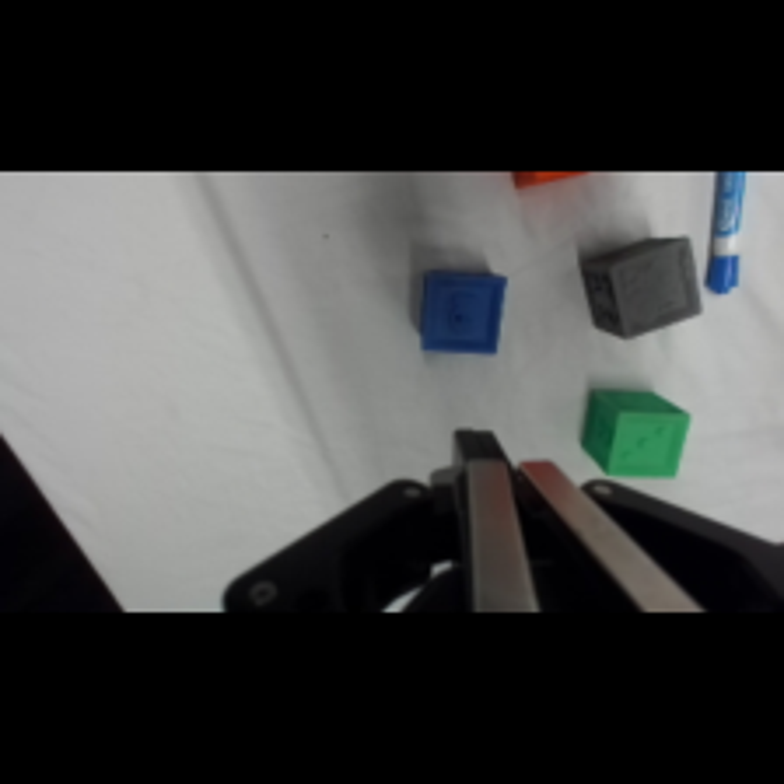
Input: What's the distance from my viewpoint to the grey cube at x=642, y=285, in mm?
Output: Its depth is about 296 mm.
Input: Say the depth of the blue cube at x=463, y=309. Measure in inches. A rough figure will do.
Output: Depth: 12 in.
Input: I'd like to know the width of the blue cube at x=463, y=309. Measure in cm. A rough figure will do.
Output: About 6 cm across.
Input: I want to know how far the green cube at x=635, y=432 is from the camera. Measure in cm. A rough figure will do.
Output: Looks like 33 cm.
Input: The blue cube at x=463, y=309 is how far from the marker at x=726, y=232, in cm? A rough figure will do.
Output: The distance is about 21 cm.
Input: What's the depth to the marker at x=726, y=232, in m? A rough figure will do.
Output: 0.32 m.
